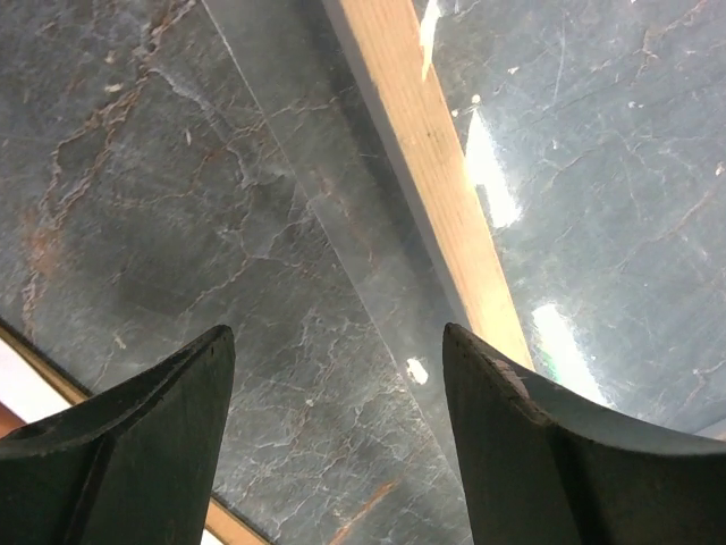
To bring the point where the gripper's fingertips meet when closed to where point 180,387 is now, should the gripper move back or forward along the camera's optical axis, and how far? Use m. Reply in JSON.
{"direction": "back", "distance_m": 0.052}

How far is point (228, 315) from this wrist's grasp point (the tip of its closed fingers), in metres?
0.04

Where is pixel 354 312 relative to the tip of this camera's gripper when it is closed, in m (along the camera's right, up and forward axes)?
(0.005, 0.005, 0.025)

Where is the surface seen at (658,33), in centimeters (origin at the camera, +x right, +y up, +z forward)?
(9.1, 7.4, 15.5)

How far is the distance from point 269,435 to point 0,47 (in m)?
0.15

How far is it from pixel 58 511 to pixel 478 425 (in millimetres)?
82

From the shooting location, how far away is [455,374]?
130 mm

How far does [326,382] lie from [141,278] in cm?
7.7

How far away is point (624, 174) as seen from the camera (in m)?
0.18

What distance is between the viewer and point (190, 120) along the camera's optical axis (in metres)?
0.13

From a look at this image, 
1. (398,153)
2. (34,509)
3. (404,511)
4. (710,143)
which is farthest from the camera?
(404,511)

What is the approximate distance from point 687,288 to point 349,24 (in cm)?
17.5

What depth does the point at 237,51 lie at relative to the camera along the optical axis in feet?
0.42

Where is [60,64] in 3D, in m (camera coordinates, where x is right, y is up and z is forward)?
(-0.076, 0.052, 0.119)

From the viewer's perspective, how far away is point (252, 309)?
164 millimetres

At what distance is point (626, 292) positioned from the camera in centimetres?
20.1

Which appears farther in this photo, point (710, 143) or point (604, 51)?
point (710, 143)

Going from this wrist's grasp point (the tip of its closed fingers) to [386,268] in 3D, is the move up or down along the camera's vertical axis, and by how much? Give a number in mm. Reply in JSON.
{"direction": "up", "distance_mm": 20}

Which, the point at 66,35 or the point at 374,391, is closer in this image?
the point at 66,35

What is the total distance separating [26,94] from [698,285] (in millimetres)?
248

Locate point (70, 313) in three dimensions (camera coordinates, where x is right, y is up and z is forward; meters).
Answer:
(-0.091, -0.013, 0.149)

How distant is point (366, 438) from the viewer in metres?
0.20

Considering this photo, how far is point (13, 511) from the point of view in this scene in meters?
0.05

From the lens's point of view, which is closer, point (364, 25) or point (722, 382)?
point (364, 25)

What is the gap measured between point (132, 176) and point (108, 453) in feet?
0.30

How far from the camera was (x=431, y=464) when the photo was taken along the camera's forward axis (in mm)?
221

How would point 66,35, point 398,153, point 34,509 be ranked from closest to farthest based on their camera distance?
point 34,509 < point 66,35 < point 398,153
